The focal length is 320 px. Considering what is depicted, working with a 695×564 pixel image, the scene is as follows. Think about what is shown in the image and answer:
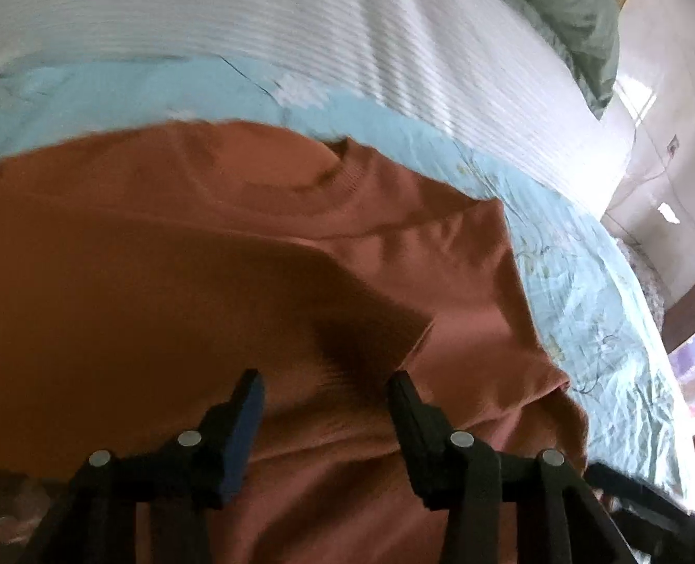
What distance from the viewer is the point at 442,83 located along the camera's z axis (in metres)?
0.369

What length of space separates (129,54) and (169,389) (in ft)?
1.273

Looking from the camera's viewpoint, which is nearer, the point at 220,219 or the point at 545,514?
the point at 545,514

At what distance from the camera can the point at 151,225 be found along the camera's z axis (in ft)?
0.516

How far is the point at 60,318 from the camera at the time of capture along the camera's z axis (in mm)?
112

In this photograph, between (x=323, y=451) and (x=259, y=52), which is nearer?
(x=323, y=451)

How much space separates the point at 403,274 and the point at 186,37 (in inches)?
14.05

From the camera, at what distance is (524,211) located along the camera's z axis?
0.408 meters

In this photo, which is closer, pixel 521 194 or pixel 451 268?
pixel 451 268

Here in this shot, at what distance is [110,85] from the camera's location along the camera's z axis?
0.733 feet

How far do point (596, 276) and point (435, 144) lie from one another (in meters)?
0.338

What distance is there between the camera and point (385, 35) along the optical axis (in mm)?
304

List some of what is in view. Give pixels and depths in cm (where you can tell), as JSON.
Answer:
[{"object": "green pillow", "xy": [565, 15]}, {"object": "rust-orange sweater", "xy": [436, 269], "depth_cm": 23.3}]

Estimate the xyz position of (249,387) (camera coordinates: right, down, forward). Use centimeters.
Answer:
(-3.1, 3.3, 9.3)

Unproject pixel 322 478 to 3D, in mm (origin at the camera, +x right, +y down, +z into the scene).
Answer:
(-10, 86, 121)

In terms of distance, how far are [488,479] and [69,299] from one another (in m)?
0.190

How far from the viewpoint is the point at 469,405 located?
0.158m

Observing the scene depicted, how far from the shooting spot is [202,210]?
18.3 centimetres
